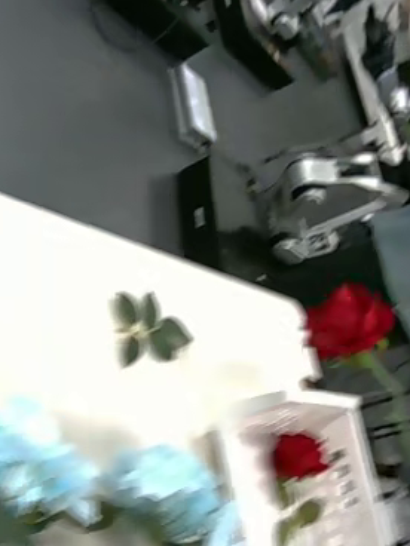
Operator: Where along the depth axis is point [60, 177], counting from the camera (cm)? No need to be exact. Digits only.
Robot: 188
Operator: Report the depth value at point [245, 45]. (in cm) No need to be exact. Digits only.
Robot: 364
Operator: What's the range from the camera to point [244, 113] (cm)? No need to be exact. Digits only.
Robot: 350
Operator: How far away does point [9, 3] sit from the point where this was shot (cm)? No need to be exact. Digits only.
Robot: 199
